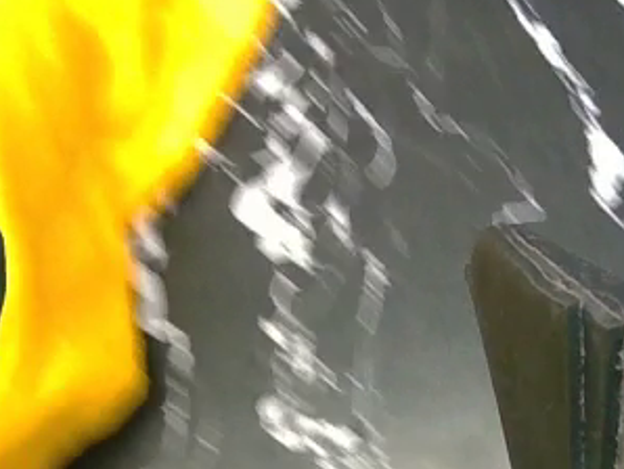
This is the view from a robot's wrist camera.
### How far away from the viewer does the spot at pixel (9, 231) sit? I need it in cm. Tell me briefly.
Approximately 23.0 cm.

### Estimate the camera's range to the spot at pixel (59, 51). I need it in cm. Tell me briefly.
Looks like 26.0 cm.

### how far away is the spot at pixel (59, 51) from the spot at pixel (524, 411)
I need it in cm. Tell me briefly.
About 19.5 cm, straight-line.

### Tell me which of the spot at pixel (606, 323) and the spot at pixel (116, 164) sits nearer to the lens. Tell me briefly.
The closer one is the spot at pixel (606, 323).

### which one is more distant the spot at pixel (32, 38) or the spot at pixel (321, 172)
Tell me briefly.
The spot at pixel (321, 172) is further away.

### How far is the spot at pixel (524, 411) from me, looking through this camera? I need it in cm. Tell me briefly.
The camera is 12.8 cm from the spot at pixel (524, 411).

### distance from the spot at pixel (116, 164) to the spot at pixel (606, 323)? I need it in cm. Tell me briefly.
Looks like 22.0 cm.

